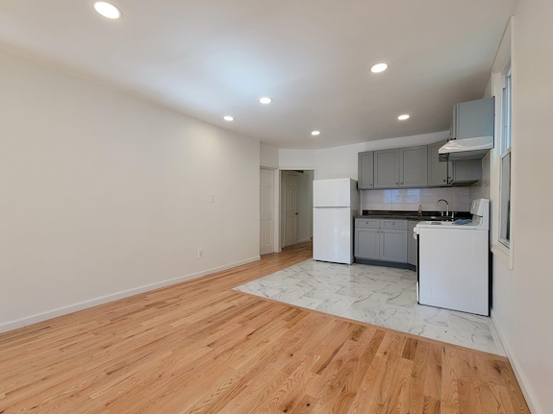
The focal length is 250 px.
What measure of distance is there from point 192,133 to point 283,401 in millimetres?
3607

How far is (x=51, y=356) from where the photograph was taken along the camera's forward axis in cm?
182

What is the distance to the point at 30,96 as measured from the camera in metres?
2.32

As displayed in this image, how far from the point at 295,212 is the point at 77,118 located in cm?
559

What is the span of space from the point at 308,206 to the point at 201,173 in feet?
14.9

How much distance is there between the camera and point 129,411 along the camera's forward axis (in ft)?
4.37

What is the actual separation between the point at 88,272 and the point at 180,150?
197cm

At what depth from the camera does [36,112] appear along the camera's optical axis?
2.36 meters

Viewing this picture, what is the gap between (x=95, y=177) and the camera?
109 inches

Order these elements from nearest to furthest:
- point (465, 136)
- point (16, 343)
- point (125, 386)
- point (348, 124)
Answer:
1. point (125, 386)
2. point (16, 343)
3. point (465, 136)
4. point (348, 124)

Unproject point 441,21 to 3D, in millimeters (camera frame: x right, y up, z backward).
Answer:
(1229, 1383, -1904)

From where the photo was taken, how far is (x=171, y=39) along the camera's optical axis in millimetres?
2039

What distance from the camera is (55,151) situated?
2.47 m

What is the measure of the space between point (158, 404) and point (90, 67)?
2.99 m

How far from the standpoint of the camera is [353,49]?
2.22 meters

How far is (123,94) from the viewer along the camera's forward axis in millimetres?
3010

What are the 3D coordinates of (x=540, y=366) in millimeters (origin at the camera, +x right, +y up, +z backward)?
(1351, -821, -1293)

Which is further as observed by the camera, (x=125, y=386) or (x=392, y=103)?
(x=392, y=103)

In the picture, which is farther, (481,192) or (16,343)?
(481,192)

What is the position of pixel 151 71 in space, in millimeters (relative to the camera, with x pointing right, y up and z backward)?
(-1286, 1386, -2520)

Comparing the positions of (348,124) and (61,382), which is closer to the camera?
(61,382)

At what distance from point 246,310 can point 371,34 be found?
2.82m

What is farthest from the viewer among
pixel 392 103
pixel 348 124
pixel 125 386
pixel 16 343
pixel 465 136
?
pixel 348 124
